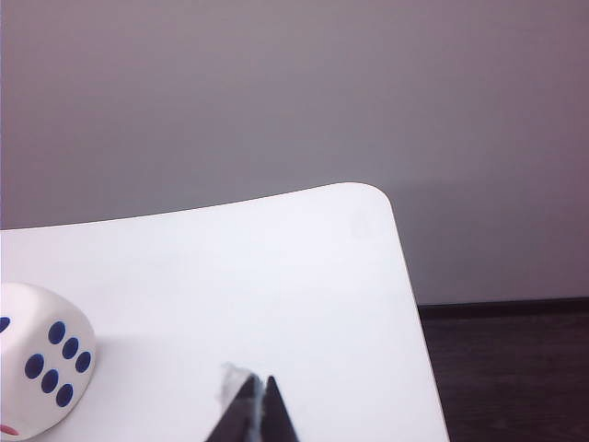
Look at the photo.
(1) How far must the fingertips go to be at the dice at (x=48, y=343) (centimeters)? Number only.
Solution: 25.4
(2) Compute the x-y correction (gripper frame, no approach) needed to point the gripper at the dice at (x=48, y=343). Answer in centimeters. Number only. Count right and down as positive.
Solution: (-16.5, 13.9)
